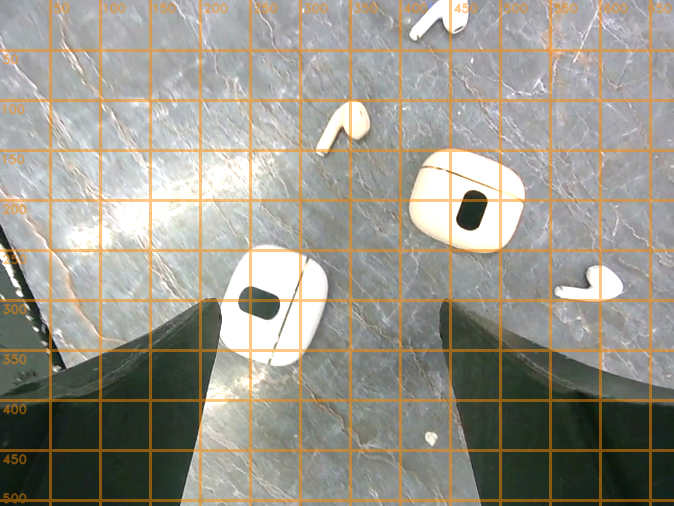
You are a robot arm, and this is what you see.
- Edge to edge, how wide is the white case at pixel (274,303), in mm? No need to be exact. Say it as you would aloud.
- Forty-four millimetres
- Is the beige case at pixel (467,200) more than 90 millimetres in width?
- Nope
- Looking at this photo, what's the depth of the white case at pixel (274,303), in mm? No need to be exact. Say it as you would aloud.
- One hundred eighty-four millimetres
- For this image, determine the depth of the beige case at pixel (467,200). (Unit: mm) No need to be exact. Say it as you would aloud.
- One hundred ninety-one millimetres
